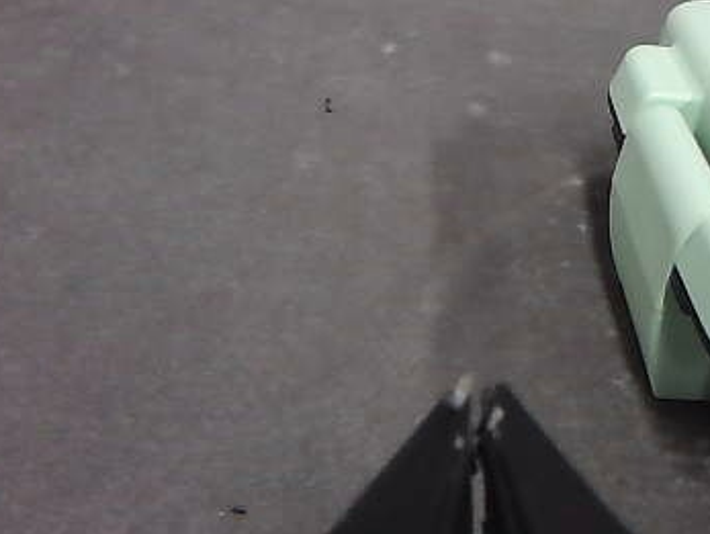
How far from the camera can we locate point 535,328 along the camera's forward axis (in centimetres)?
33.0

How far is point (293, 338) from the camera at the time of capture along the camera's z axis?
319mm

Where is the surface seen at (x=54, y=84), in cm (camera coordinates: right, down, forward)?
(-14.0, -8.6, 45.4)

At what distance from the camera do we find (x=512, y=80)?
1.637ft

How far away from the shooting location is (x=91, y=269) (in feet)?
1.127

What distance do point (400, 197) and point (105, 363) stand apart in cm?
14.3

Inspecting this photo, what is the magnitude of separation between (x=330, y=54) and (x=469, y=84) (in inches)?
3.12

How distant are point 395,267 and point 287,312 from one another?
0.048 meters

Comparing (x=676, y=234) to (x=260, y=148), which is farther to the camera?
(x=260, y=148)

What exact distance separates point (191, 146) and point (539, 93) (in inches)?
7.43

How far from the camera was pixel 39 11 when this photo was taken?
52.4 cm

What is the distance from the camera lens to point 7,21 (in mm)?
508

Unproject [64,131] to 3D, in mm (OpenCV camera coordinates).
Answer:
(-124, -59, 419)

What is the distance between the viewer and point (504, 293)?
1.131 ft

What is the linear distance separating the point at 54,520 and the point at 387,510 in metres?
0.191

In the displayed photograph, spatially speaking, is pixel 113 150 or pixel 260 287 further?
pixel 113 150

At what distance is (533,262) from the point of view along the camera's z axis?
361 mm

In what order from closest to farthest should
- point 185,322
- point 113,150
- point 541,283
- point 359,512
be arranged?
1. point 359,512
2. point 185,322
3. point 541,283
4. point 113,150

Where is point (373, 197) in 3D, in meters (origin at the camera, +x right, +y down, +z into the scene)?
(0.008, -0.029, 0.394)

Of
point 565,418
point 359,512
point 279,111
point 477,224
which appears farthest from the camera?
point 279,111

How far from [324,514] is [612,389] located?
0.347 ft

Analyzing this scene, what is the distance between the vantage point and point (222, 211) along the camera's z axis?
378 millimetres

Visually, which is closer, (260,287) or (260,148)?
(260,287)
